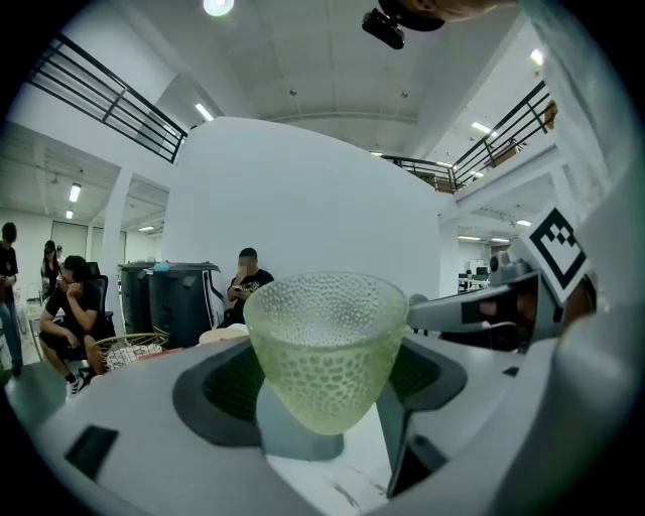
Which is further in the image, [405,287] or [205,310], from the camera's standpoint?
[405,287]

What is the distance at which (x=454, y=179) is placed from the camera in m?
2.854

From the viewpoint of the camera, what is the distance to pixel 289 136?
1.630 m

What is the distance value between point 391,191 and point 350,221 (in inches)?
23.09

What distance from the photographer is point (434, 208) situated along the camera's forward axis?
4.845ft

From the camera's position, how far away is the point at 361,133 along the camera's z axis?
443.4 centimetres

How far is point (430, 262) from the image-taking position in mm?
1472

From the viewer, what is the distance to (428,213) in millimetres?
1482

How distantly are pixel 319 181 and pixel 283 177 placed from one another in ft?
1.423

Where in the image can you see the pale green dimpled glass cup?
[326, 347]

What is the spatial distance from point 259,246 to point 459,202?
14.054 ft

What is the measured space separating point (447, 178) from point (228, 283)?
16.406 ft

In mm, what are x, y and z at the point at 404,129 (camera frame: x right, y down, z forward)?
(2750, -4403, 3834)

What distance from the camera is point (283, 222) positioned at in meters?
1.606

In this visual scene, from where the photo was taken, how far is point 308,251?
1.577m

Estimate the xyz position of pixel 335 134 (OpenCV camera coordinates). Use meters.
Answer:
(0.441, -4.564, 4.614)

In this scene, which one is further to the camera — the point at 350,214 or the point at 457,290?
the point at 457,290
